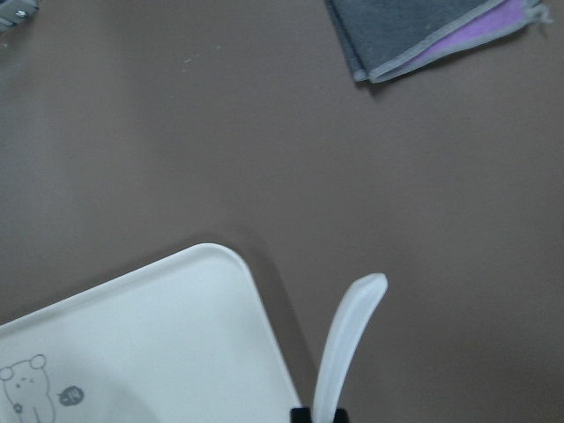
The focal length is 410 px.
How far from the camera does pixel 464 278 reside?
10.56 inches

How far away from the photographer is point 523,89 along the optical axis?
259 mm

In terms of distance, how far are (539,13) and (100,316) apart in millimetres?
393

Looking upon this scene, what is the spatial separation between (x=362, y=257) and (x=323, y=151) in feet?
0.266

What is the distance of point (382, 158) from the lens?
283 millimetres

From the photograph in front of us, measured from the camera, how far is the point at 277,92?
30.4 cm

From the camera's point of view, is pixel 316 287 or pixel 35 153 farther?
pixel 35 153

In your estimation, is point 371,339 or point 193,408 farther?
point 193,408

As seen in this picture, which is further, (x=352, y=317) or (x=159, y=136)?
(x=159, y=136)

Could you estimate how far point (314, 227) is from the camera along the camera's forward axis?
296 mm

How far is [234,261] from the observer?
1.014 feet

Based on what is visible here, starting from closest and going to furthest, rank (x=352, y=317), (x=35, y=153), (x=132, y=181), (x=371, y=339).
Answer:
(x=352, y=317) → (x=371, y=339) → (x=132, y=181) → (x=35, y=153)

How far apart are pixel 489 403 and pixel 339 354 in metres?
0.172

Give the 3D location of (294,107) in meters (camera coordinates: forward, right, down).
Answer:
(0.300, 0.009, -0.075)

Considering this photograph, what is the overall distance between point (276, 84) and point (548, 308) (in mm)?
237

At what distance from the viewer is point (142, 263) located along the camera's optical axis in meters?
0.334

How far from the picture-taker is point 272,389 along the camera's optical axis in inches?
11.82

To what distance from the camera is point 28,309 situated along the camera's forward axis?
0.367m

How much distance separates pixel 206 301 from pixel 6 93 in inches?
10.82

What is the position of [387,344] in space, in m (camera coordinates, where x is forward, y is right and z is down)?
(0.281, 0.072, 0.092)

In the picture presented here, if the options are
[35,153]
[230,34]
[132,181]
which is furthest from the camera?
[35,153]

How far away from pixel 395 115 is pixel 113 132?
22.9cm

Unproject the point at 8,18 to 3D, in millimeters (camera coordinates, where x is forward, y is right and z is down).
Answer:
(366, -248, -174)
